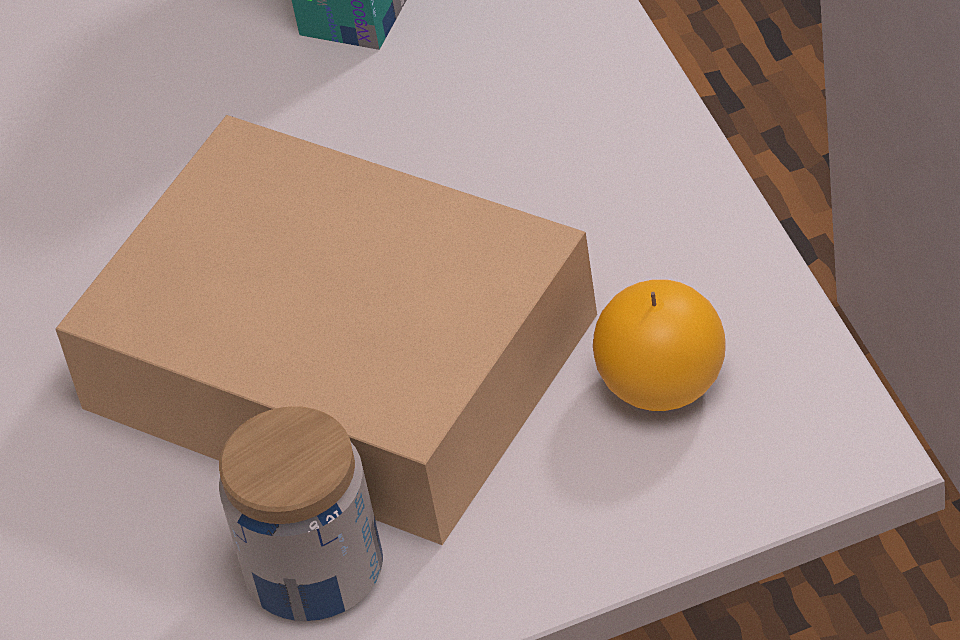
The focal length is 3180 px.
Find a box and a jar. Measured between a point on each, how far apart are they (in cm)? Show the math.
Box: at (334, 315), depth ≈ 188.9 cm
Jar: at (299, 513), depth ≈ 176.4 cm
Difference across the image ≈ 11.1 cm
Depth difference = 188.9 - 176.4 = 12.5 cm
Straight-line distance = √(difference across the image² + depth difference²) = √(11.1² + 12.5²) = 16.7 cm
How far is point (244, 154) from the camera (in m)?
1.988
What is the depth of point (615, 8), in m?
2.147
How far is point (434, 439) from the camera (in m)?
1.817
